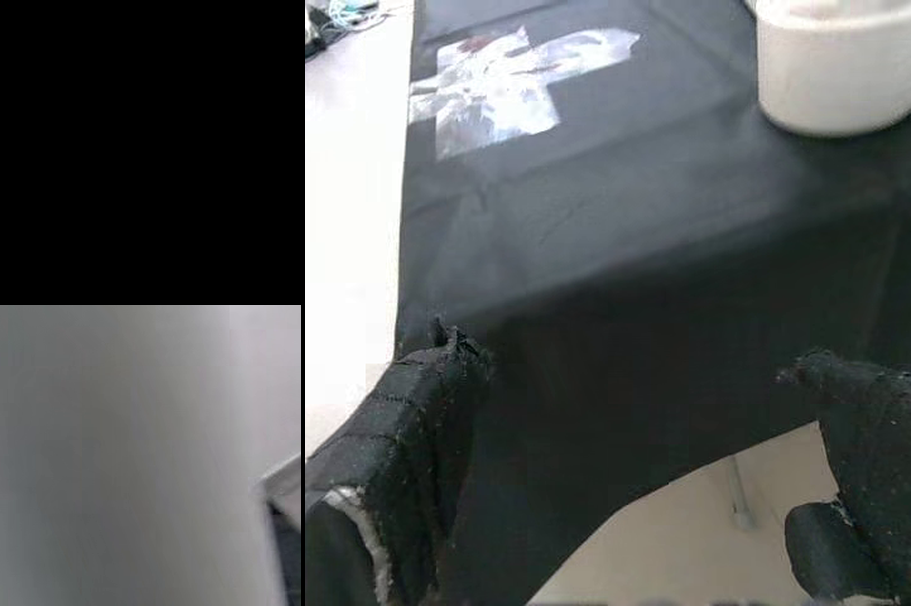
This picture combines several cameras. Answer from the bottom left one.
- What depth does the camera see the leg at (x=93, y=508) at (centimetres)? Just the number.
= 5.9
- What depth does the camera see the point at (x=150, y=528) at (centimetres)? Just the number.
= 6.1
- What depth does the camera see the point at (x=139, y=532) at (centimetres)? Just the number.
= 6.1
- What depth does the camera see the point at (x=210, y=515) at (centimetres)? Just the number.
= 6.6
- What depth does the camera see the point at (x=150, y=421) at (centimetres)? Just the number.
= 6.5
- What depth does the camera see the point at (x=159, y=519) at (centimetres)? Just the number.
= 6.2
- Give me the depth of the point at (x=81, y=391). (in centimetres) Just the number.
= 6.1
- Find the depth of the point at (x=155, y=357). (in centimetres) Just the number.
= 7.9
